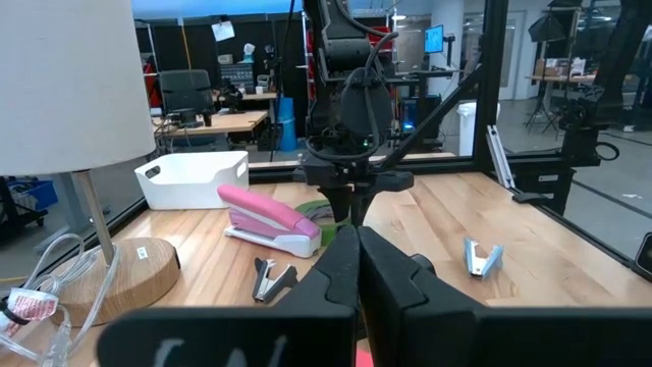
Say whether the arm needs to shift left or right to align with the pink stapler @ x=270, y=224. left
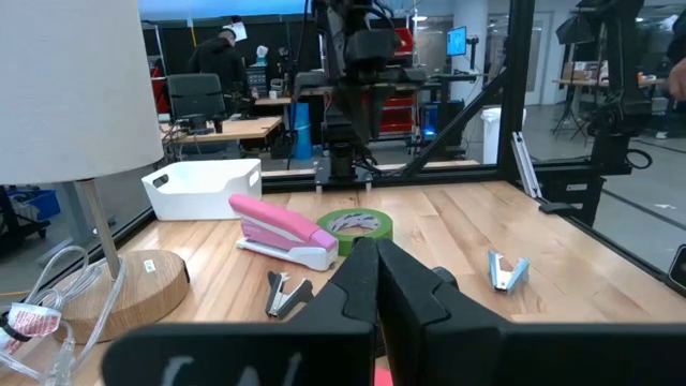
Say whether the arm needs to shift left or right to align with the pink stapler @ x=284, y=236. left
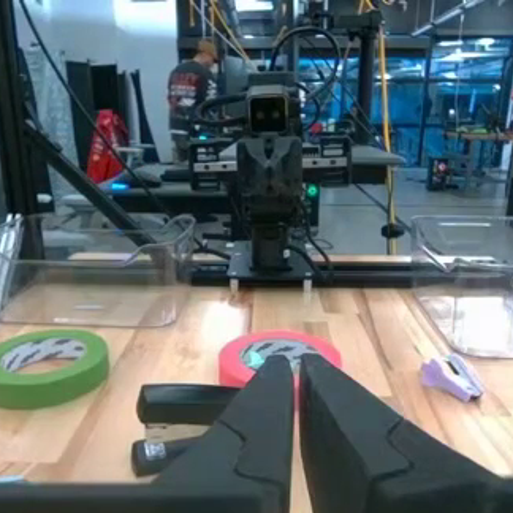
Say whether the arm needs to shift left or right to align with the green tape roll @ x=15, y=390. left
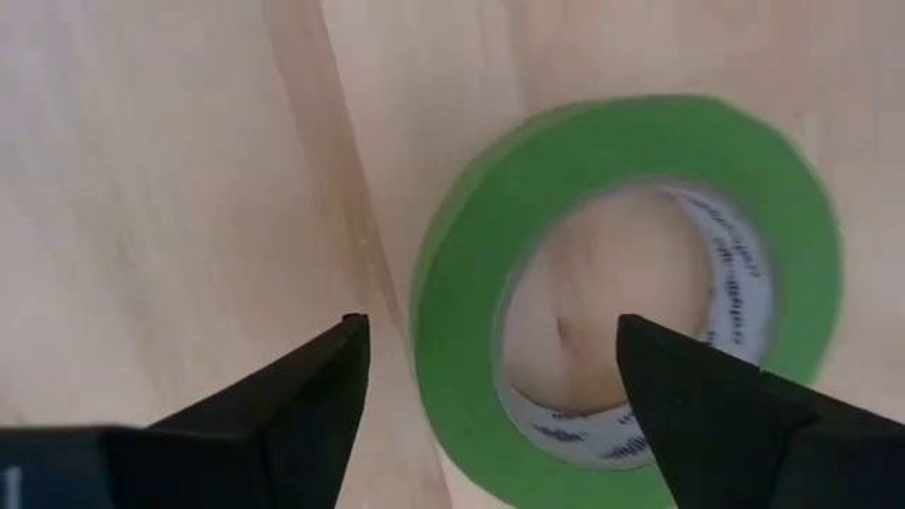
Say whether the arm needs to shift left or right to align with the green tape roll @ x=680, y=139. right
